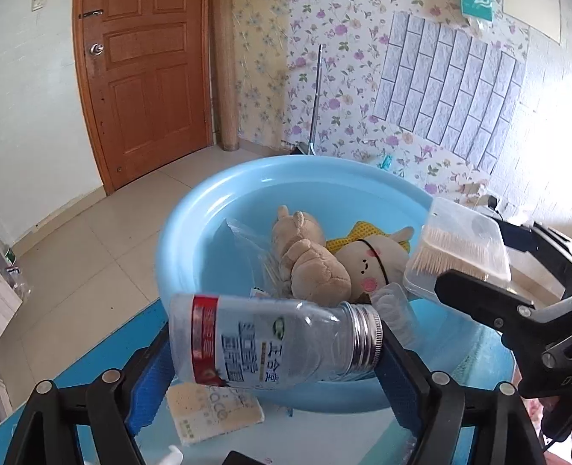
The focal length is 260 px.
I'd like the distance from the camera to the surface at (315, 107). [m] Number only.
1.182

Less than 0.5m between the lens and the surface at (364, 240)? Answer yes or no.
yes

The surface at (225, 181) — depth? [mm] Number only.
236

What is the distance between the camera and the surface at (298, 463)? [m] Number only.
0.132

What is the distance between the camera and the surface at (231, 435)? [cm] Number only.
14.6

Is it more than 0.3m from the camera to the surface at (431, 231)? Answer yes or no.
no

